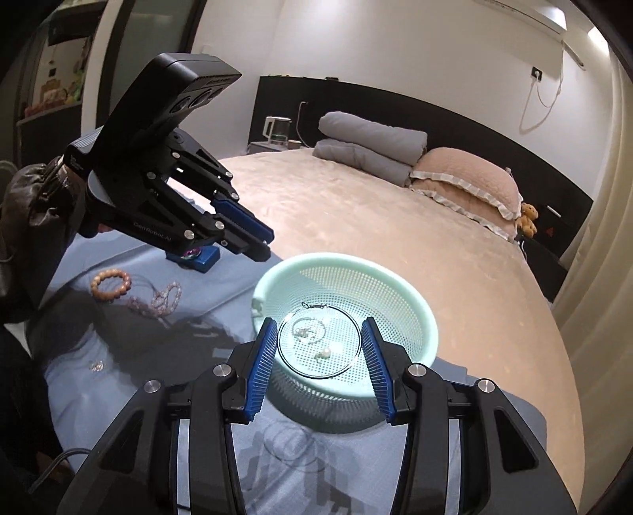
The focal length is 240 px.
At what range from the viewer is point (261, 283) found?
25.4cm

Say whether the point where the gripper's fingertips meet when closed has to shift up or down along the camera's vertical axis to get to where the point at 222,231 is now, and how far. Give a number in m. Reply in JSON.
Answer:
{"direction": "up", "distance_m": 0.058}

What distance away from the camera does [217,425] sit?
0.05m

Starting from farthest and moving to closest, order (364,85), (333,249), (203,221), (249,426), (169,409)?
(364,85), (333,249), (249,426), (203,221), (169,409)

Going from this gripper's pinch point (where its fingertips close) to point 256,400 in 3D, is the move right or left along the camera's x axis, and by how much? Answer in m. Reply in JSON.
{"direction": "left", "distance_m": 0.021}

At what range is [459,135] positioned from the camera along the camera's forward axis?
3.897ft

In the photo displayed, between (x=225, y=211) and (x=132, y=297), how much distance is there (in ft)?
0.76

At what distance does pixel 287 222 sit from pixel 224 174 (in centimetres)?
34.4

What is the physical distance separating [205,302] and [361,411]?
236mm

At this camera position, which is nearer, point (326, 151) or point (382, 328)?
point (382, 328)

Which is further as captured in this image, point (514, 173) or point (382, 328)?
point (514, 173)

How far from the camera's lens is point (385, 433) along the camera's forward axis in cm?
20.1

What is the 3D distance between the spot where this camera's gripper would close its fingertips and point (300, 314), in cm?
18.8

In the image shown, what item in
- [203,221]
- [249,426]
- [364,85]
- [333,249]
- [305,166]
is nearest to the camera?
[203,221]

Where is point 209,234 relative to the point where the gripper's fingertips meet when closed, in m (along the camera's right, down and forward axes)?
(-0.068, -0.055, 0.014)

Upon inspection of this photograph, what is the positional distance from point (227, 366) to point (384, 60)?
1.97 meters

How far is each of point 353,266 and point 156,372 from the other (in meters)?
0.28

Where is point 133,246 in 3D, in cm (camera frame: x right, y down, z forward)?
(-33.2, -3.2, 35.7)

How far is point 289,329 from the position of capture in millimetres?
292

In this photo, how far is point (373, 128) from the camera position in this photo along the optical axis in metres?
1.15

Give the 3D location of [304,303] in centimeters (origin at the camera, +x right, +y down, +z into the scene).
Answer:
(-1.3, 5.3, 32.7)

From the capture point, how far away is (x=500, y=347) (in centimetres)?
33.0

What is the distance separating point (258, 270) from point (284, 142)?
1.56m

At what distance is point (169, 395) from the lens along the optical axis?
0.07 meters

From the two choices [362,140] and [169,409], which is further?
[362,140]

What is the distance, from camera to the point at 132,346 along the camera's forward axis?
0.711 ft

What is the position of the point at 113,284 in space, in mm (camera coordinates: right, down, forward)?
(-305, 31, 276)
